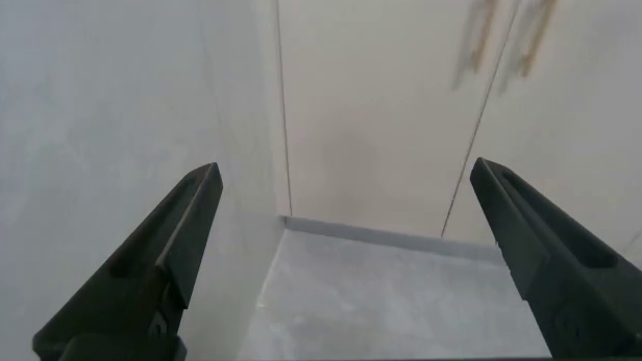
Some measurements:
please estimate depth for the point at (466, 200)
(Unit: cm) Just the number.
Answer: 77.8
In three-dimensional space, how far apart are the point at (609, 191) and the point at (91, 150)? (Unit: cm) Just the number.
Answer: 89.8
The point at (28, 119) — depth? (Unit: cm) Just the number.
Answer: 27.1
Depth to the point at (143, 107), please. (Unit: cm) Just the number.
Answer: 40.3
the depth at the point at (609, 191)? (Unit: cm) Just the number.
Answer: 69.4
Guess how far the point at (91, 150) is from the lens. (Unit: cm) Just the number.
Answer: 33.9
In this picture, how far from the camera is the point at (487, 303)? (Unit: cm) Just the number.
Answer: 84.3
